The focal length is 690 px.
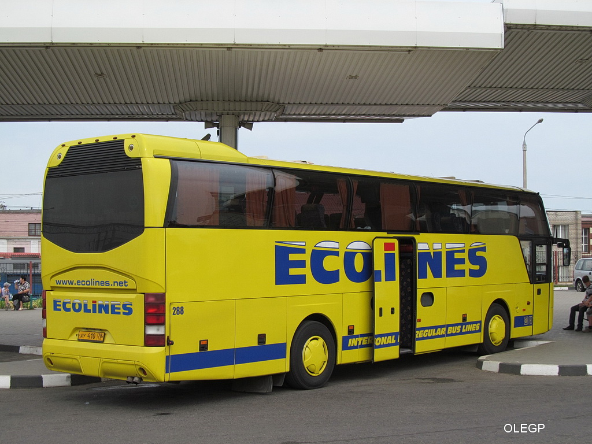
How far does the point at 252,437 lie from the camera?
266 inches

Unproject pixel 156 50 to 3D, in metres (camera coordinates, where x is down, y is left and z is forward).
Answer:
(-3.18, 2.58, 12.73)

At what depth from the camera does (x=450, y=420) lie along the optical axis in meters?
7.53

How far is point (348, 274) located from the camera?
10.7 m

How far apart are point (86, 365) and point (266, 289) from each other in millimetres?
2523

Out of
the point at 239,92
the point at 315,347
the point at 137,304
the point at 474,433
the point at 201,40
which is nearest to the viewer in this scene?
the point at 474,433

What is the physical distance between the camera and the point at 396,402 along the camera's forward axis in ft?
28.6

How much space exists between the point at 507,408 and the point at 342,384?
299 centimetres

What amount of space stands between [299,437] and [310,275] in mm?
3592

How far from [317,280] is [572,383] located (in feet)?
13.3

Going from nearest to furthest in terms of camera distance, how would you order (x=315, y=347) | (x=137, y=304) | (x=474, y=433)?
(x=474, y=433) → (x=137, y=304) → (x=315, y=347)

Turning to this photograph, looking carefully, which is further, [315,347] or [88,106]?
[88,106]

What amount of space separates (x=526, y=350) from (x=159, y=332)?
806 cm

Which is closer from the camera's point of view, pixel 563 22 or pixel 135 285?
pixel 135 285

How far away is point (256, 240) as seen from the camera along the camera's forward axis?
926cm

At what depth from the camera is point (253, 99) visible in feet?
51.8

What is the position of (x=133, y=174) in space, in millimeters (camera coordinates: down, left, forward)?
(-568, 1963, 8289)

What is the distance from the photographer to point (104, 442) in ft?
21.6

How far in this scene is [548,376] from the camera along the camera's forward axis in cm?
1082

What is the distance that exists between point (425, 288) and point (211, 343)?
15.6 feet

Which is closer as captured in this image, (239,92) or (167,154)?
(167,154)

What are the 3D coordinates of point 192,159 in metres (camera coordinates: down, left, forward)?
(-0.79, 1.31, 8.65)

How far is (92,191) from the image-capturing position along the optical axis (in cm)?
868
